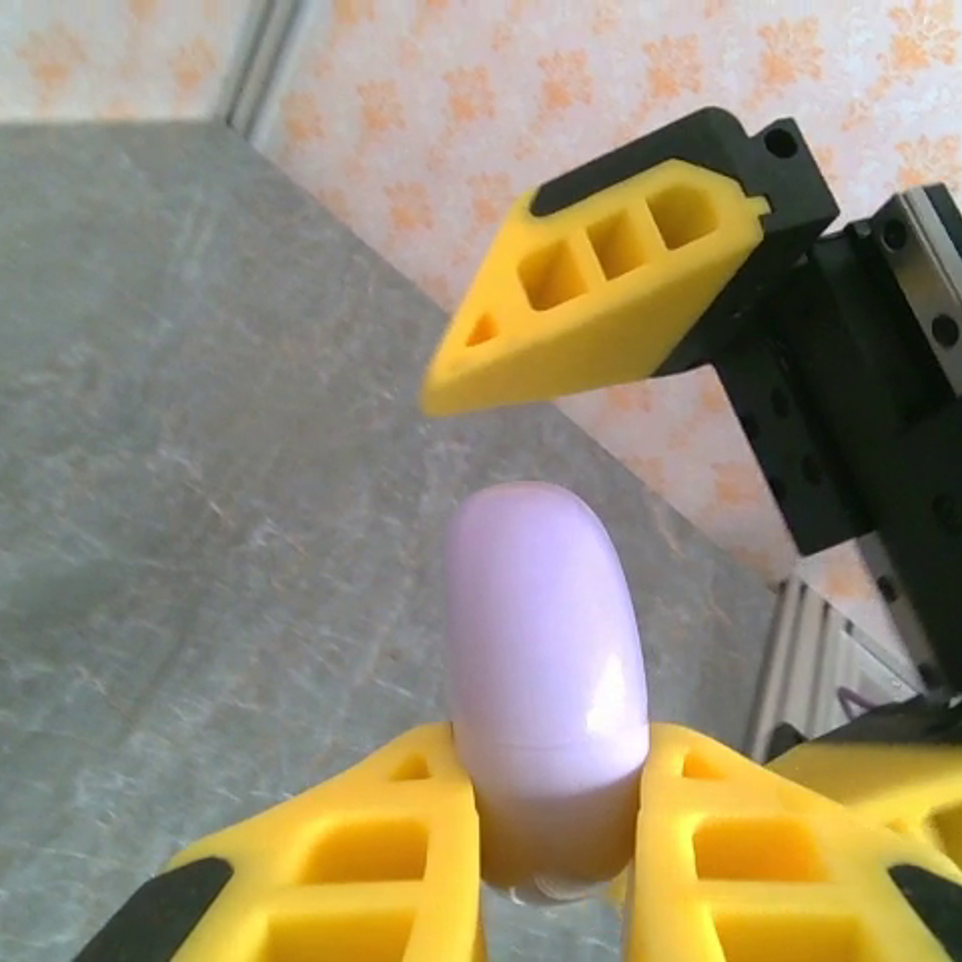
- the case distance to camera (inches): 3
